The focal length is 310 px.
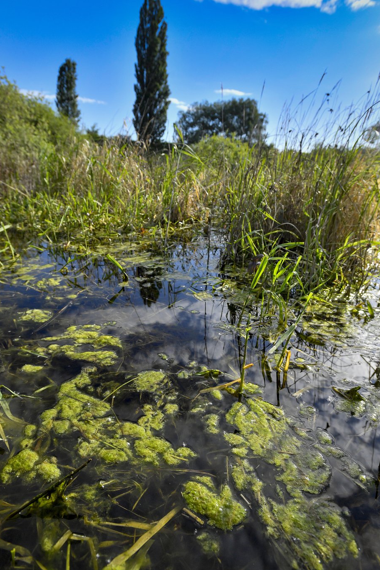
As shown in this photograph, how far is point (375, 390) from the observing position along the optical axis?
3.37 ft

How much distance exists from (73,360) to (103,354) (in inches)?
4.3

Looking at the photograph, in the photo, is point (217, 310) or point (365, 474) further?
point (217, 310)

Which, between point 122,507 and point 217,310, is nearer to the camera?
point 122,507

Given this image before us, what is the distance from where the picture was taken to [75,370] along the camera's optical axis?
1.12 m

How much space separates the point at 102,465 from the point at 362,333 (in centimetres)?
119

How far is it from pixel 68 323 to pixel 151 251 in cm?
129

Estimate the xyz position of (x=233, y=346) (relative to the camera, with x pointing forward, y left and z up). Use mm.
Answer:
(1270, -179, -253)

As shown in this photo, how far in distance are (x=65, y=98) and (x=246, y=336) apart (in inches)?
986

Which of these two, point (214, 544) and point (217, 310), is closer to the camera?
point (214, 544)

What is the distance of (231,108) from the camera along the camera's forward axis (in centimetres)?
2312

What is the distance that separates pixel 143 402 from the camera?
0.98 metres

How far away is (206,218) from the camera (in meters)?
3.35

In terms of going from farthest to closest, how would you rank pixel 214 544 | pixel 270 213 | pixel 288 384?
pixel 270 213 > pixel 288 384 > pixel 214 544

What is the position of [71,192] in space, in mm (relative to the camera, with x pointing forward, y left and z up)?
(3280, 1281, 1006)

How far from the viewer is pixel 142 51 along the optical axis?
15.6 meters

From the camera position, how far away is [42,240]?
2890 mm

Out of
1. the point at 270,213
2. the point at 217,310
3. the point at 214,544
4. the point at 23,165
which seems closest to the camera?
the point at 214,544

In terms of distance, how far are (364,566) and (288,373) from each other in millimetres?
576

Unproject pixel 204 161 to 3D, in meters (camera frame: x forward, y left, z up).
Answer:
(3.86, -0.18, 1.57)

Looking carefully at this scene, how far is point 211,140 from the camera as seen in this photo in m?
6.12

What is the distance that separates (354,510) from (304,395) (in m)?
0.36

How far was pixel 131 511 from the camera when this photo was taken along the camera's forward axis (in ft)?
2.19
